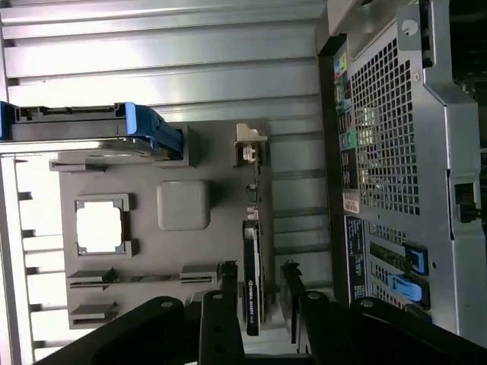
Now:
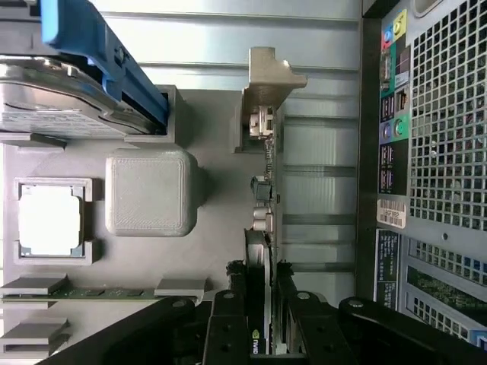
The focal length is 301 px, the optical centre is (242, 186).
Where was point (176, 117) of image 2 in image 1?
[188, 145]
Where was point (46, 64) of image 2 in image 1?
[124, 140]
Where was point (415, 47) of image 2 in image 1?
[353, 81]
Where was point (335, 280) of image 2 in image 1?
[317, 258]
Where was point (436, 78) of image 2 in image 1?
[366, 108]
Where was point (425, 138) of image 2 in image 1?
[365, 147]
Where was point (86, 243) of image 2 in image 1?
[126, 242]
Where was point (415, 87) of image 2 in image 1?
[355, 110]
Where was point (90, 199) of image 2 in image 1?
[127, 209]
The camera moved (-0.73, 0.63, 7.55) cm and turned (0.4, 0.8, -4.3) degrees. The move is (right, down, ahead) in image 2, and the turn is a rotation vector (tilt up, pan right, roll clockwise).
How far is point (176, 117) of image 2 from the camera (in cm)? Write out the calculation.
Match in image 1: (188, 145)
Lens distortion: small
With the camera's turn undone = (188, 145) rotated by (-0.4, -0.8, 4.3) degrees = (187, 143)
Parallax in y = 143 - 117 = 26 px
Pixels from centre = 143 - 186 = -43 px
Depth = (focal length * move down - pixels from centre * move ahead) / parallax = (301 * 0.63 - (-43) * 7.55) / 26 = (189.63 - (-324.65)) / 26 = 514.28 / 26 = 19.8 cm
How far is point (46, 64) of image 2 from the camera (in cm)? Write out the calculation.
Match in image 1: (124, 140)
Lens distortion: small
With the camera's turn undone = (124, 140) rotated by (-0.4, -0.8, 4.3) degrees = (123, 133)
Parallax in x = 123 - 46 = 77 px
Pixels from centre = 123 - 242 = -119 px
Depth = (focal length * move right - pixels from centre * move ahead) / parallax = (301 * (-0.73) - (-119) * 7.55) / 77 = (-219.73 - (-898.45)) / 77 = 678.72 / 77 = 8.8 cm
